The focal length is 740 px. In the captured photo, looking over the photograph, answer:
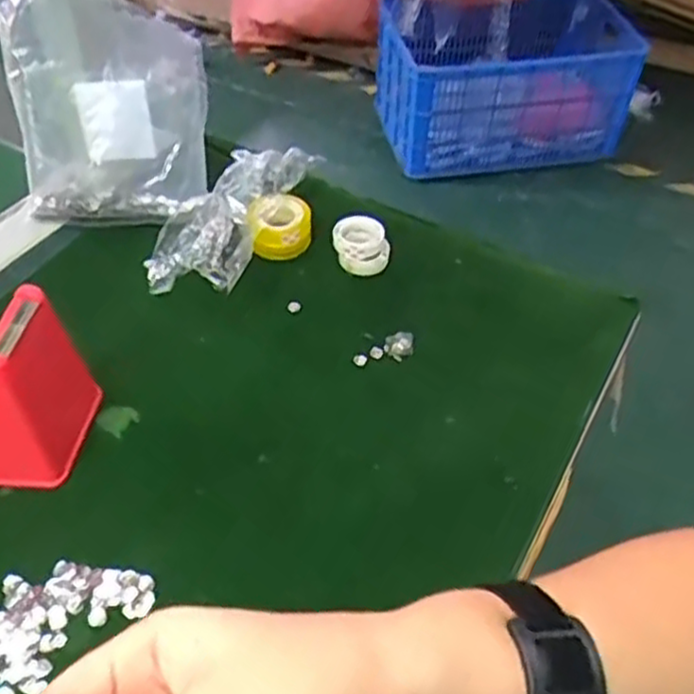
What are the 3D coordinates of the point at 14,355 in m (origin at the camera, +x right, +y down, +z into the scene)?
(-0.158, 0.004, 0.354)

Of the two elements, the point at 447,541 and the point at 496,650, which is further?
the point at 447,541

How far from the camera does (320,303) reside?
505mm

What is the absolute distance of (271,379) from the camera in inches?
18.12

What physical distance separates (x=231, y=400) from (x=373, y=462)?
0.326 ft

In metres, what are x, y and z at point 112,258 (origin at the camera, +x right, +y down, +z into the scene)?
(-0.159, -0.060, 0.507)

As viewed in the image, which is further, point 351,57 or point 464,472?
point 351,57

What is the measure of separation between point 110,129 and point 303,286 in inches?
6.97

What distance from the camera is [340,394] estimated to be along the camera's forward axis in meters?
0.46

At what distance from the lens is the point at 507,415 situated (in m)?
0.45

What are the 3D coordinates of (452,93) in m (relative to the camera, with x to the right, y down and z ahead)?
(0.228, -0.548, 1.606)

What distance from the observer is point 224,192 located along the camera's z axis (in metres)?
0.51

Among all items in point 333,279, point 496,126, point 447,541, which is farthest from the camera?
point 496,126

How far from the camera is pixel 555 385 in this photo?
1.551 ft

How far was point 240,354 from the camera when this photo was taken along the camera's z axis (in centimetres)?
46.9

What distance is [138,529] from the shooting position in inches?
15.71

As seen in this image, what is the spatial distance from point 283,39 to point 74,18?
161.8 centimetres

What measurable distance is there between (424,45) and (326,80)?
1.398 feet

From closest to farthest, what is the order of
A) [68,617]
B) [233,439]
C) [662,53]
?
[68,617], [233,439], [662,53]

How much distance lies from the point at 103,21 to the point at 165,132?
8.1cm

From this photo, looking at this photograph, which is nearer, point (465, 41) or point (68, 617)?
point (68, 617)

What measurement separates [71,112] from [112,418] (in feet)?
0.80

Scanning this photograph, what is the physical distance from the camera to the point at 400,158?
179.3 centimetres
